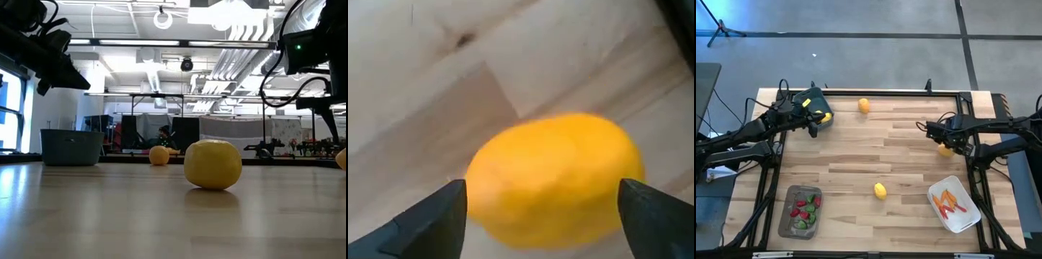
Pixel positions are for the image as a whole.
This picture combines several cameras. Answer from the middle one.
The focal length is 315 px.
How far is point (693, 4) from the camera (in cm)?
14.1
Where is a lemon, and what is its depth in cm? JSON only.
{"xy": [554, 178], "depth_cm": 13.1}
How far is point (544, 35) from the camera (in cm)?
15.5
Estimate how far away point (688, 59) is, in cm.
15.8
